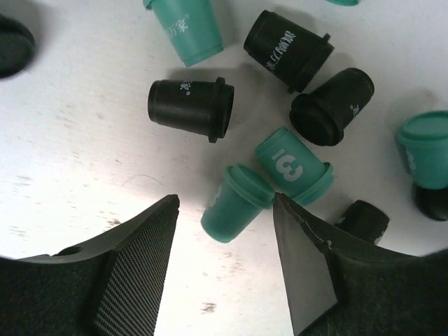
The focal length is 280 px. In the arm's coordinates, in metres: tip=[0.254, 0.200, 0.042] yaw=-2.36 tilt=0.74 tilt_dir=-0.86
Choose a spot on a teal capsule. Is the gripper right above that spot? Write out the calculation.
Teal capsule: at (232, 214)
Spot straight below the gripper: (215, 194)
Offset right in the picture: about 0.011 m
Offset up in the picture: about -0.009 m
Picture right, in the arm's axes = (cos(yaw), sin(yaw)) = (cos(-2.36), sin(-2.36)) = (-0.710, -0.704)
Picture up, in the arm's axes = (-sin(yaw), cos(yaw)) = (0.704, -0.710)
Move = offset right * picture right + offset up * picture up = 0.011 * (-0.710, -0.704) + (-0.009) * (0.704, -0.710) = (-0.014, -0.001) m
Target = tip + move = (0.254, 0.200) + (-0.014, -0.001) = (0.240, 0.199) m
Distance to move = sqrt((-0.014)^2 + (-0.001)^2) = 0.014 m
Lined up (within 0.02 m)? 0.014 < 0.02, so yes
